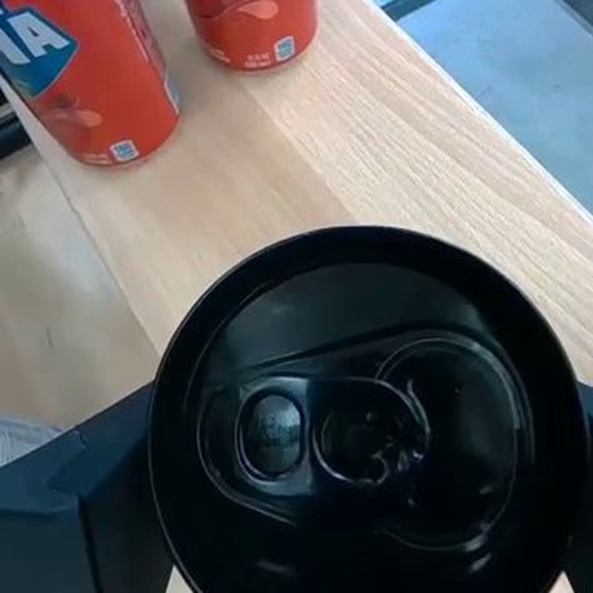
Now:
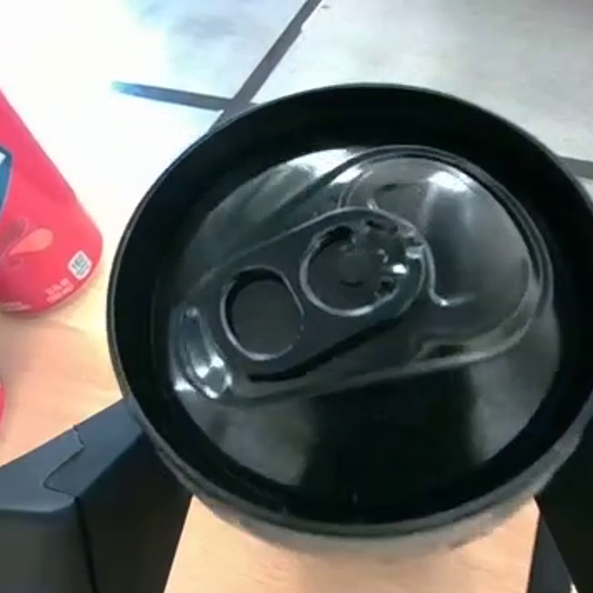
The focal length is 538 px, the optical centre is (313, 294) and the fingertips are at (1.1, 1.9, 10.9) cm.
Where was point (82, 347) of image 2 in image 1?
[250, 117]
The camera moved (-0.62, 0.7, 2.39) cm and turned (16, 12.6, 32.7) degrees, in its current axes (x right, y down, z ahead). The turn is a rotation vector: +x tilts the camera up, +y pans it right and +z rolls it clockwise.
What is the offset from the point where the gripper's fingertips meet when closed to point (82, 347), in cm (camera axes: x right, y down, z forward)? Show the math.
In image 1: (250, 117)
Lens distortion: small
With the camera's turn undone = (250, 117) rotated by (-16, -12.6, -32.7) degrees = (88, 356)
Disparity in y = 356 - 347 = 9 px, too small to triangulate
Depth by eye ≈ 24.3 cm
Right of the camera = (x - centre x) · depth / focal length = (82 - 313) · 24.3 / 538 = -10.4 cm
Down from the camera = (y - centre y) · depth / focal length = (347 - 294) · 24.3 / 538 = 2.4 cm
Offset = (right, down, depth) - fingertips = (-10.4, 2.4, 24.3) - (1.1, 1.9, 10.9) = (-11.5, 0.5, 13.4) cm
Would the fingertips close on that exact spot? no
